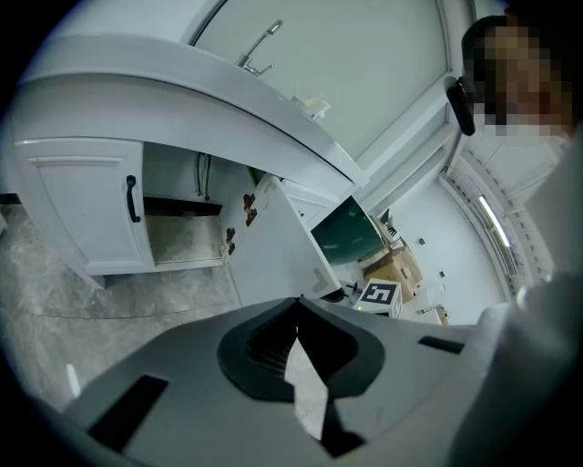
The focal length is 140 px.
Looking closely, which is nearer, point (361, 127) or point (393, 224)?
point (361, 127)

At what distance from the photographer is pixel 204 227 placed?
0.575 m

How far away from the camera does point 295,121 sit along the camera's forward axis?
0.201 meters

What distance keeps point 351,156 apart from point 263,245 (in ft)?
4.595

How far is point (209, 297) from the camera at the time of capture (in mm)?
591

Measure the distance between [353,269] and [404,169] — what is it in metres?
1.830

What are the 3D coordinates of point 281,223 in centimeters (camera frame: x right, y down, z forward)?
(-2.6, -2.0, 30.5)

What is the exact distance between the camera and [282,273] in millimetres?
309

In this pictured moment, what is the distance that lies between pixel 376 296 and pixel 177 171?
85.1 cm

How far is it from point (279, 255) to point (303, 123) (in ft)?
0.907

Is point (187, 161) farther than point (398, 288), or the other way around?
point (187, 161)

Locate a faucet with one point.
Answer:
(245, 60)

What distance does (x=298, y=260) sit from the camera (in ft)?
0.898

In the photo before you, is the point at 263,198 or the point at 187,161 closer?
the point at 263,198

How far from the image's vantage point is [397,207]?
2869 millimetres

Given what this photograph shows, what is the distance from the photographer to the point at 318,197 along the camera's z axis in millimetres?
449

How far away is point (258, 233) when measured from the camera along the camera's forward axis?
0.373m

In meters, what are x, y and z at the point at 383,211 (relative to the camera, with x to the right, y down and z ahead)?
(1.925, -0.451, 2.650)
